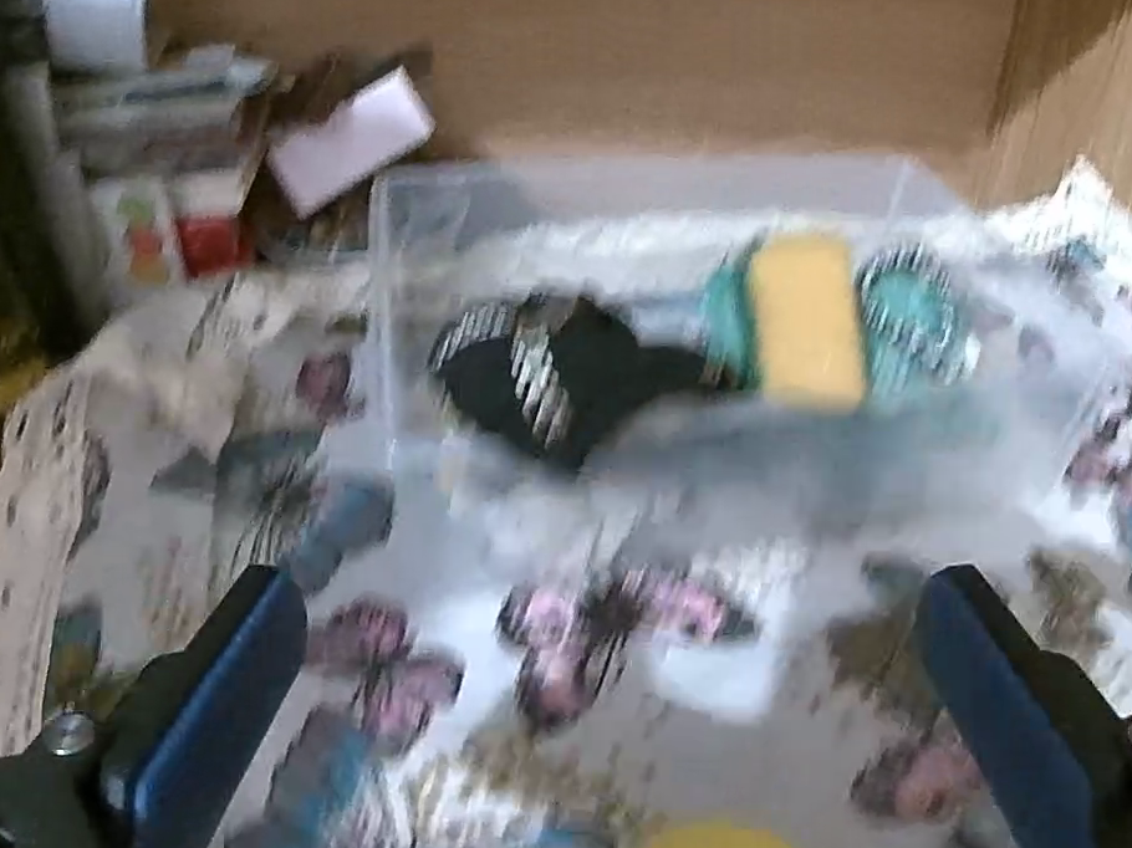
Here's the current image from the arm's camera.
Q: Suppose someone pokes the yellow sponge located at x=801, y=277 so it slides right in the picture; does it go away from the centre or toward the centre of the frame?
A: Away from the centre.
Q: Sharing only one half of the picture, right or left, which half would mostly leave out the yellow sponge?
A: Left.
